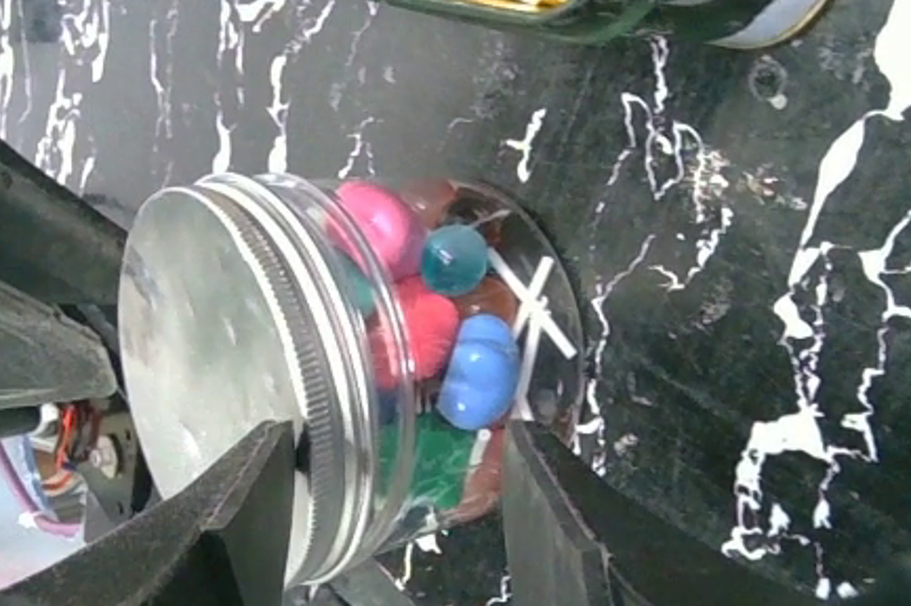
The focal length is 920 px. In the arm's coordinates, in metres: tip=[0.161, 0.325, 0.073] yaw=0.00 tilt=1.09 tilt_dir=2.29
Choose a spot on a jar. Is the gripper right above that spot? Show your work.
Jar: pixel (354, 310)
Where the gripper would land: (628, 386)
Error right in the picture ≈ -0.015 m
Error up in the picture ≈ 0.019 m
Picture right, in the arm's axes = (cos(yaw), sin(yaw)) = (cos(0.00), sin(0.00)) = (1.000, 0.000)
Picture up, in the arm's axes = (-sin(yaw), cos(yaw)) = (0.000, 1.000)
Move = error right × picture right + error up × picture up = -0.015 × (1.000, 0.000) + 0.019 × (0.000, 1.000) = (-0.015, 0.019) m
Target = tip + move = (0.161, 0.325) + (-0.015, 0.019) = (0.146, 0.344) m
Distance to move = √((-0.015)² + 0.019²) = 0.024 m
Lined up (within 0.02 m)? 0.024 ≥ 0.02, so no
